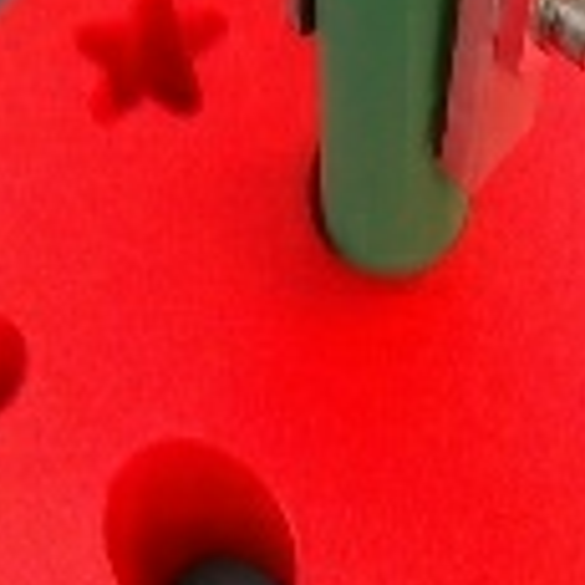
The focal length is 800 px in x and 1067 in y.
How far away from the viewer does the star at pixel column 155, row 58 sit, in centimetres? approx. 21.2 cm
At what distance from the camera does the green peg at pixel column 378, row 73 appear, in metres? approx. 0.129 m
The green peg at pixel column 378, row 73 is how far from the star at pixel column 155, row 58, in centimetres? approx. 9.9 cm
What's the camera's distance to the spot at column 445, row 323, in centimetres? approx. 15.8 cm
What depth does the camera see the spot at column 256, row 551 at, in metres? approx. 0.180 m
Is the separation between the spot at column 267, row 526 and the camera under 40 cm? yep
